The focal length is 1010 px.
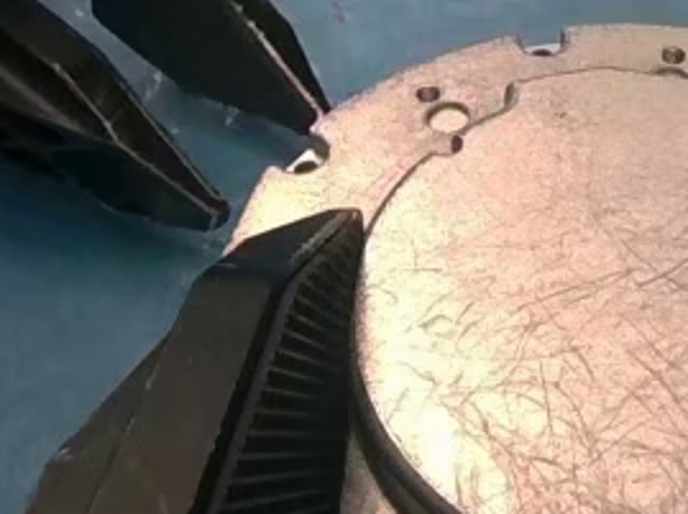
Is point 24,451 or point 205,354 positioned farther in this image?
point 24,451

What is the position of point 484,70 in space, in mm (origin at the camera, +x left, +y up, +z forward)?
(-17, 23, 122)

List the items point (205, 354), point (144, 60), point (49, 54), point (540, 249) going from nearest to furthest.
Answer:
point (205, 354), point (540, 249), point (49, 54), point (144, 60)

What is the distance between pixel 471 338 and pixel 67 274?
9.4cm

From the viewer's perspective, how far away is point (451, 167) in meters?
0.109

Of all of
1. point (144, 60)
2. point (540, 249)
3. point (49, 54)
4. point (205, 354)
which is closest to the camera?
point (205, 354)

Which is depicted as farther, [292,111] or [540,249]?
[292,111]

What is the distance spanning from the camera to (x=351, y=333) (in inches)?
3.91

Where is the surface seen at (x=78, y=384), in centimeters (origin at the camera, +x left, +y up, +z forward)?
(3.8, -1.8, 16.0)

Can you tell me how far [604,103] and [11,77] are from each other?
8.9 centimetres

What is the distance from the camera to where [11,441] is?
0.157 m

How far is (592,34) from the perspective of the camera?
4.85 inches

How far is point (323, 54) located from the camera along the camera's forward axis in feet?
0.656

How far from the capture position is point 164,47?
0.606 ft

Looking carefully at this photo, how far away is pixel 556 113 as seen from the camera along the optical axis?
4.40 inches

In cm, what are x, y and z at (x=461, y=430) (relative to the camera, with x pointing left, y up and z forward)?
(-1.0, -1.5, 9.0)

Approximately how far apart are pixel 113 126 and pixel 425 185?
0.062m

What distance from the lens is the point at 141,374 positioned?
0.080 metres

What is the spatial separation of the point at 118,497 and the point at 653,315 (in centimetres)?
5.0

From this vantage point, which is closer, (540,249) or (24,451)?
(540,249)

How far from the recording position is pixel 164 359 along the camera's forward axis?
0.081m

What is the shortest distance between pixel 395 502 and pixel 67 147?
8.5 centimetres

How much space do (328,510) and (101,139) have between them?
8.0cm
